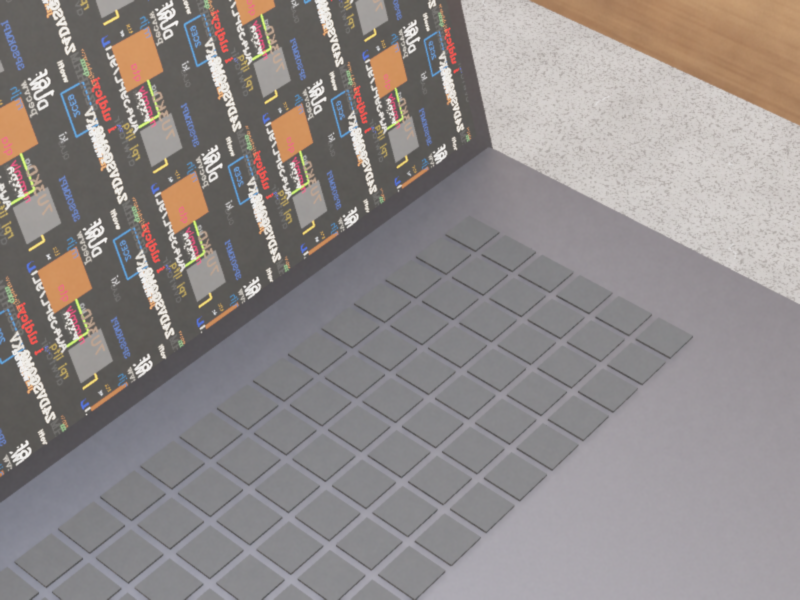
Please tell me the depth of the laptop @ <354, 332> as seen from the camera. Give it in m.

0.628

Kindly provide the distance between the laptop @ <354, 332> and pixel <527, 359>. Give it in m.

0.068

what depth is pixel <46, 411> at
Give it in m.

0.569

Compute the depth of pixel <527, 359> in camera coordinates. Give it in m.

0.618

What's the spatial distance between pixel <32, 363> and pixel <73, 379>, in m?

0.019

